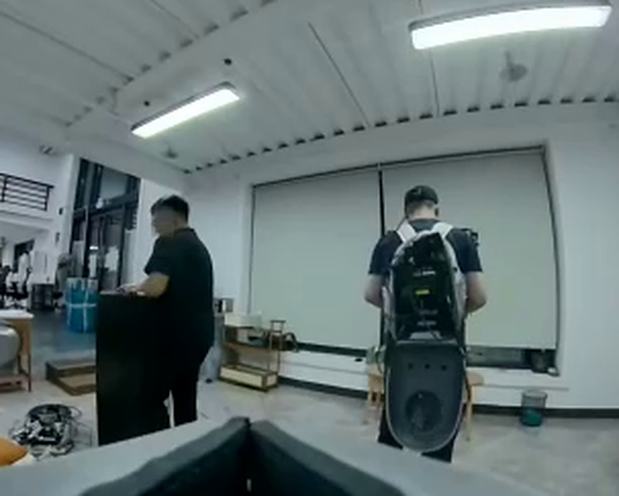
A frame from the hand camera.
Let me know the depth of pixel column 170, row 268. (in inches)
56.6 in

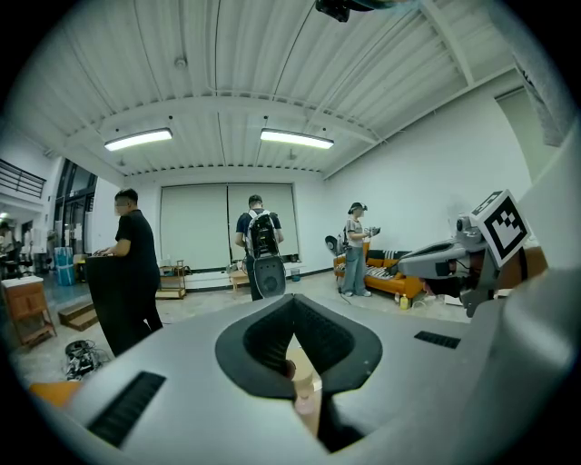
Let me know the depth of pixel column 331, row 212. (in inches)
162.2 in

